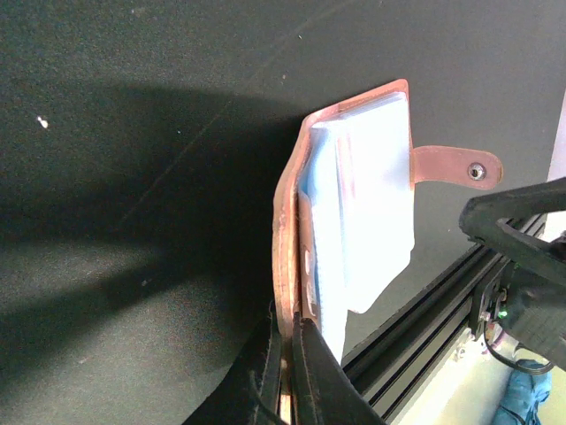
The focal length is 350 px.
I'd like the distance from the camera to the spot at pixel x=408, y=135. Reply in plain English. The estimated depth of the spot at pixel x=408, y=135 from the camera is 7.0 inches.
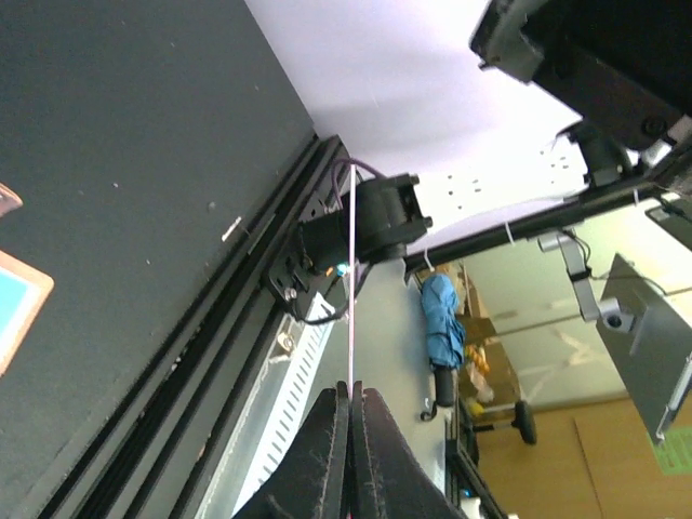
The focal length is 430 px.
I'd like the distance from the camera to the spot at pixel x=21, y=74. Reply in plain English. The estimated depth of the spot at pixel x=21, y=74 from the camera is 10.7 inches.
